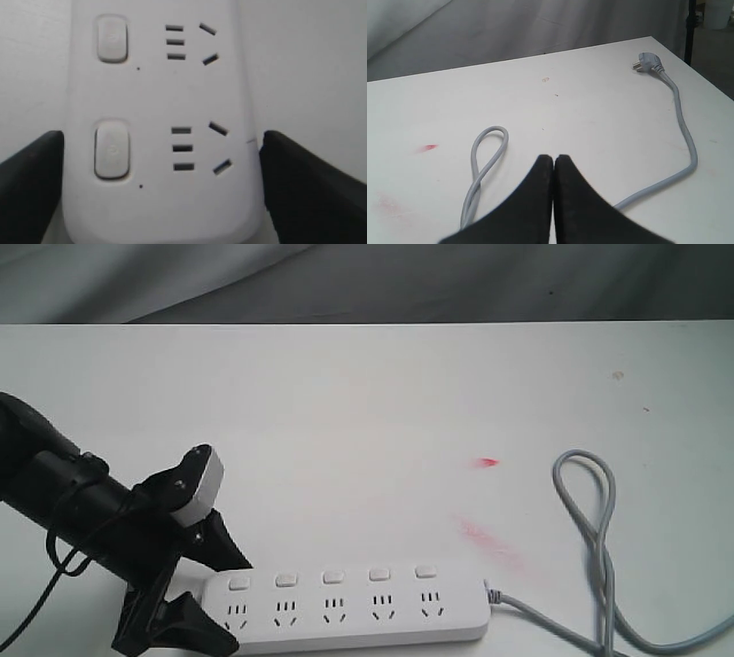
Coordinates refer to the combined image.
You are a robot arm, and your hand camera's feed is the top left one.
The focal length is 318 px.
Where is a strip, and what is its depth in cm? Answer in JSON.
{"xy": [156, 90], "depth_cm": 11.7}
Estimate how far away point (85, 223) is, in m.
0.099
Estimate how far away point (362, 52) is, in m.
0.176
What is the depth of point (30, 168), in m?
0.091
